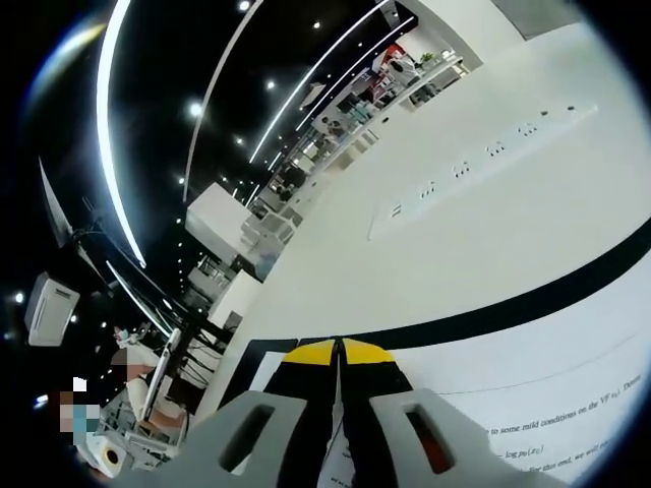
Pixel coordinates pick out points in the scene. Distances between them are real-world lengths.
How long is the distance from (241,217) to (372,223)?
447.6cm

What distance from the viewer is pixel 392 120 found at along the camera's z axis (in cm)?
169.2

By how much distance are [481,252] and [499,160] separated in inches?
3.74

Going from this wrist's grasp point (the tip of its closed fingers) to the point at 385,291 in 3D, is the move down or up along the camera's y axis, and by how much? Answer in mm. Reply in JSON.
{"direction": "up", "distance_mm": 30}

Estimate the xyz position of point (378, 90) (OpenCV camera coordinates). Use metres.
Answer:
(0.939, -3.267, 3.507)

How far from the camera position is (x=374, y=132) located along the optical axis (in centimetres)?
183.3

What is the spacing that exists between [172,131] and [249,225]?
6.964 feet

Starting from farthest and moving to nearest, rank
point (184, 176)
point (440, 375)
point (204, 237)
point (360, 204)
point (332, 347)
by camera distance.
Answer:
point (204, 237)
point (184, 176)
point (360, 204)
point (332, 347)
point (440, 375)

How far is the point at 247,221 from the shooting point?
3550 mm

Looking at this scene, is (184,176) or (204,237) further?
(204,237)

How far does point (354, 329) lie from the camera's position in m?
0.150

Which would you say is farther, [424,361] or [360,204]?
[360,204]

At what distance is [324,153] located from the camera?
4.739 m

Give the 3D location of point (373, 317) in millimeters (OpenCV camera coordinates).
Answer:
(28, 49, 143)

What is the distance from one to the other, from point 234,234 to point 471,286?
4423mm

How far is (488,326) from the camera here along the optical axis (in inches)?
2.80

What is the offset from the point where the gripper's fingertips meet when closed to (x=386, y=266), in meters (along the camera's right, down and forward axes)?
(0.039, -0.046, 0.049)

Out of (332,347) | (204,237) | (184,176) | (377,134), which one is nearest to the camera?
(332,347)

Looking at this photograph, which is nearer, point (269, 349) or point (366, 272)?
point (366, 272)

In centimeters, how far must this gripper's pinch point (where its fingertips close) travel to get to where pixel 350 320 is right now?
3.8

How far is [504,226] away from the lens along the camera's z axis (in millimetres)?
96

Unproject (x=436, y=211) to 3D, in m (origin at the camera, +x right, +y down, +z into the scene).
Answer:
(0.086, -0.030, 0.163)

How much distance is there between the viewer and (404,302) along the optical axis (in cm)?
13.0

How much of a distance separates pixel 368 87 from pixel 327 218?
182.65 inches

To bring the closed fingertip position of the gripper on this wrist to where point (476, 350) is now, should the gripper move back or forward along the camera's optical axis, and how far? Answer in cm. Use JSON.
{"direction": "back", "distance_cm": 6.2}

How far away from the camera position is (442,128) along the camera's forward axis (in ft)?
0.902

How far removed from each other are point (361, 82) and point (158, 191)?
457.0 cm
